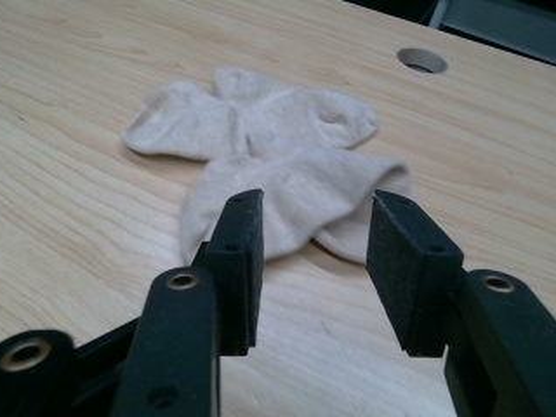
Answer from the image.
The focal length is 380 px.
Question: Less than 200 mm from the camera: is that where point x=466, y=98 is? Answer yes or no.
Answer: no

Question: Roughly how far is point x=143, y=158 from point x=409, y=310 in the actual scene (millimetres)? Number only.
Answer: 199

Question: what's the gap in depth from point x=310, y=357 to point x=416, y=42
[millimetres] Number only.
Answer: 222

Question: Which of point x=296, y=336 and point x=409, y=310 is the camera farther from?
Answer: point x=296, y=336

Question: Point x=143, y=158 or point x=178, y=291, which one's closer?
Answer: point x=178, y=291

